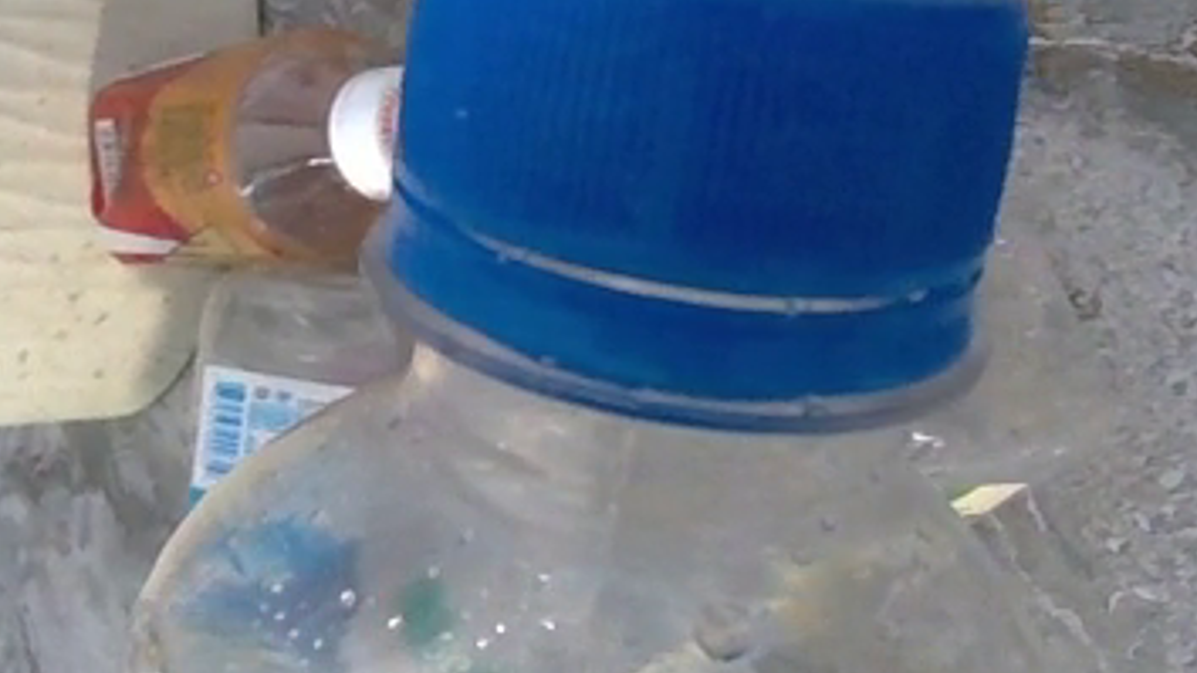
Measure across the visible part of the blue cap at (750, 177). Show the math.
Actual span ~ 3.2 cm
Opposite edges: (399, 116), (991, 219)
Apparent span = sqrt((991 - 399)**2 + (219 - 116)**2) = 601 px
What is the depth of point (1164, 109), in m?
0.198
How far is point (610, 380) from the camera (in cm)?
6.5
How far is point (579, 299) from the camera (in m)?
0.065
